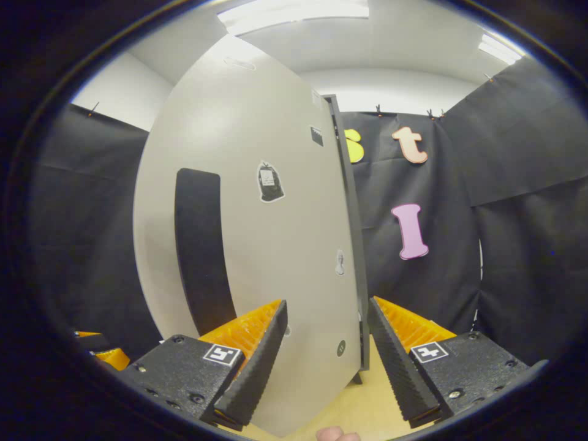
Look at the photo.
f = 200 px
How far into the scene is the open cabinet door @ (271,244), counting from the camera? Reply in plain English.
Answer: It's 21.1 centimetres away.
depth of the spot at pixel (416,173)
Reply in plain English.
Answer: Maybe 88.8 centimetres.
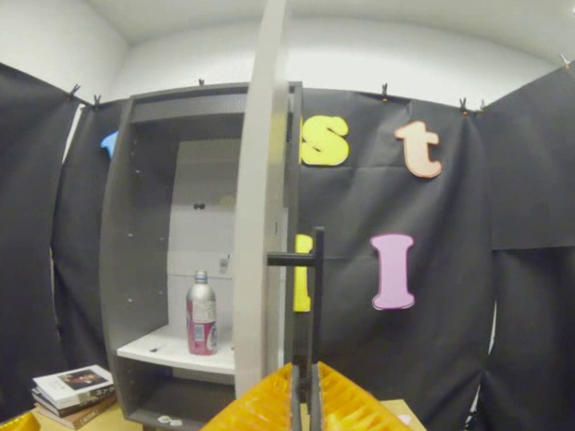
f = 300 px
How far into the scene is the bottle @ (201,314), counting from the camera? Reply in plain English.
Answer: It's 52.5 centimetres away.
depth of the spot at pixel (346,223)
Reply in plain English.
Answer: Maybe 108.0 centimetres.
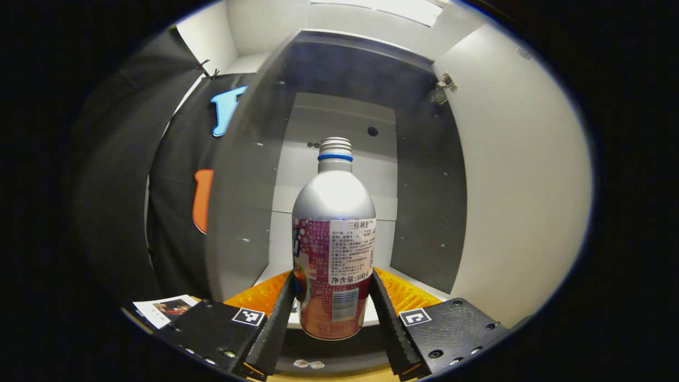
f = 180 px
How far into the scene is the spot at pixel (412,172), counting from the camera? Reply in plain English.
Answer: It's 40.7 centimetres away.
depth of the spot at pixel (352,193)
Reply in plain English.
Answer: Maybe 11.0 centimetres.
